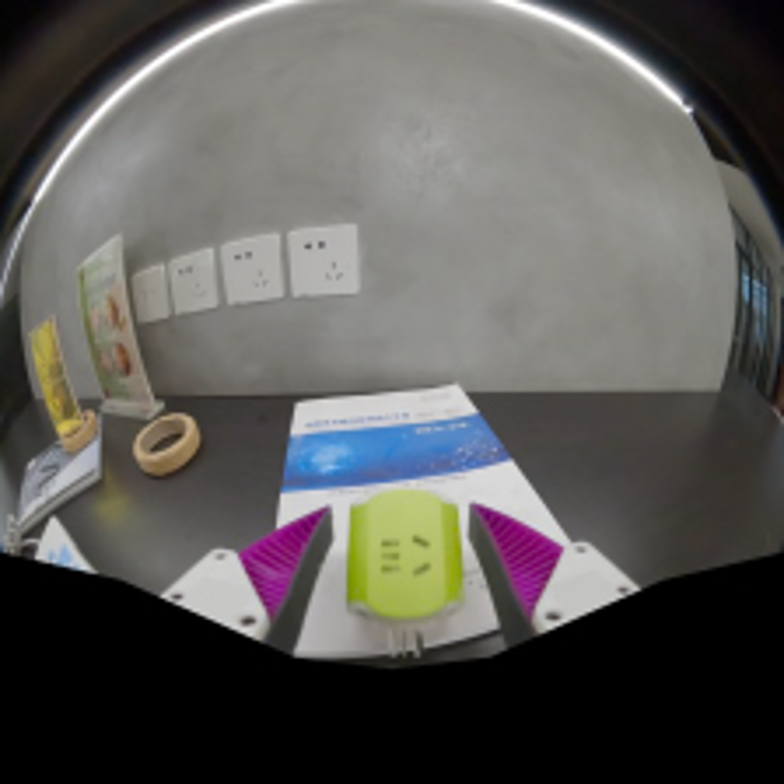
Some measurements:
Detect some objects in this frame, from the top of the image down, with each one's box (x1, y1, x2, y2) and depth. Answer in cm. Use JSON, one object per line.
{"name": "white wall socket", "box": [287, 224, 360, 298], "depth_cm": 34.7}
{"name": "white wall socket", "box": [220, 234, 284, 304], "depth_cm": 35.0}
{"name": "white wall socket", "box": [168, 248, 220, 315], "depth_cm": 34.9}
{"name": "white wall socket", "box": [133, 266, 172, 326], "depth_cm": 36.1}
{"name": "blue and white book", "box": [276, 385, 570, 658], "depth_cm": 29.2}
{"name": "beige tape roll", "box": [133, 413, 200, 476], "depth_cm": 29.8}
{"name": "green plug adapter", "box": [346, 490, 462, 648], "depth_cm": 13.3}

